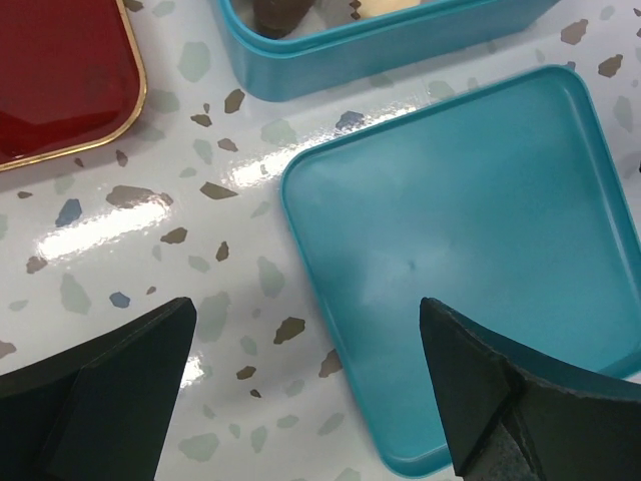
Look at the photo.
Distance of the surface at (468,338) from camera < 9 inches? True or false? True.
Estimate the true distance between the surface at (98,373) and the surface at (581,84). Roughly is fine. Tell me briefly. I get 11 inches.
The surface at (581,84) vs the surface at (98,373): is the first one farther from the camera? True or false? True.
